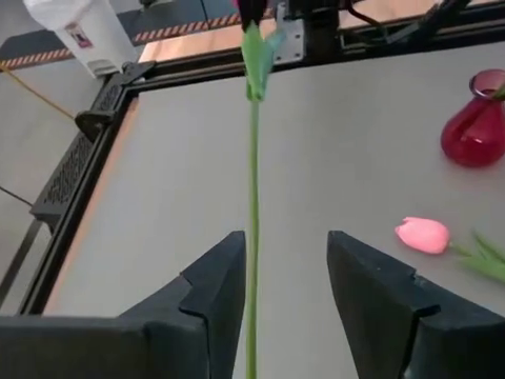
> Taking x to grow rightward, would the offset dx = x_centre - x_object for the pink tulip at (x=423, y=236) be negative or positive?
negative
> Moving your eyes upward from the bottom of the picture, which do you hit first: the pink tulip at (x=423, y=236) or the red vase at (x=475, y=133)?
the pink tulip
